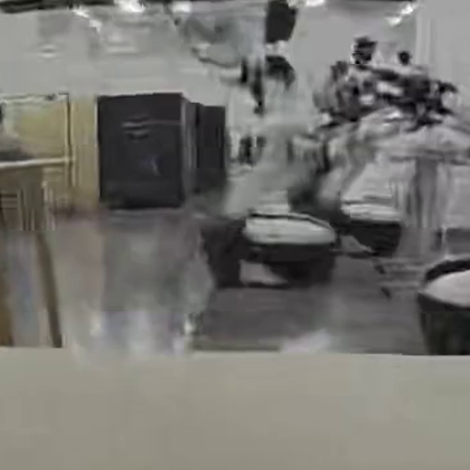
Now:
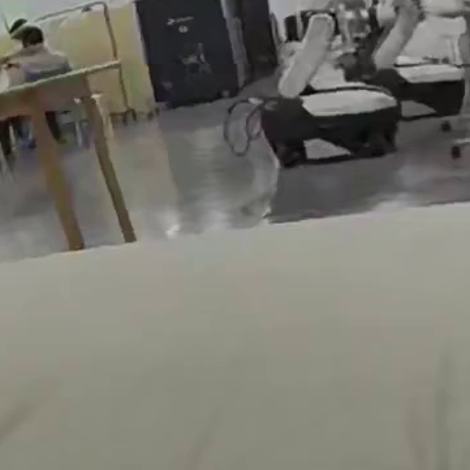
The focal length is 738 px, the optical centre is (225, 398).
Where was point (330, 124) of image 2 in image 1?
[268, 250]
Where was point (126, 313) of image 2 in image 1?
[60, 420]
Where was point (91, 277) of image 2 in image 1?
[35, 377]
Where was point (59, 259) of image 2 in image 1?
[2, 352]
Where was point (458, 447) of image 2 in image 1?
out of view
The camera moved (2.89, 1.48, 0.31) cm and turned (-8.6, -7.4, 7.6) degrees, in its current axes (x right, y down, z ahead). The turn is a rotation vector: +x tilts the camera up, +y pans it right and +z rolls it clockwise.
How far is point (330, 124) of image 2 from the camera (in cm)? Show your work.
Match in image 1: (268, 250)
Lens distortion: too large to triangulate
Depth ≈ 352.7 cm
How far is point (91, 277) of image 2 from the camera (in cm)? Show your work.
Match in image 1: (35, 377)
Lens distortion: too large to triangulate
Depth ≈ 102.1 cm
